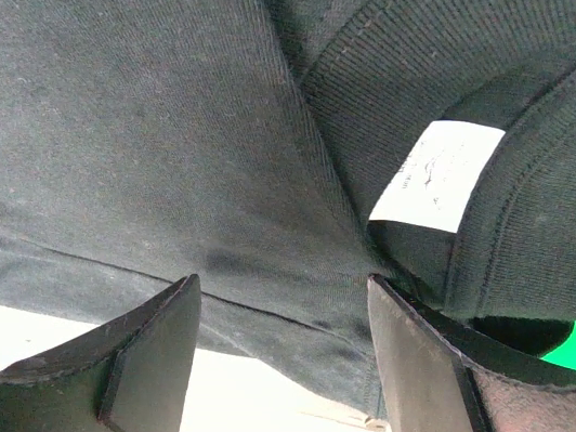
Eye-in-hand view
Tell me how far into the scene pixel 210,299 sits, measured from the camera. 0.178 m.
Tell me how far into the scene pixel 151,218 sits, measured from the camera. 0.139 m.
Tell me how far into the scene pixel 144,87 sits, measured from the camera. 0.100 m.
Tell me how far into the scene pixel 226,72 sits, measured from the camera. 0.092 m.
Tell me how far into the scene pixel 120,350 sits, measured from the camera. 0.081 m.
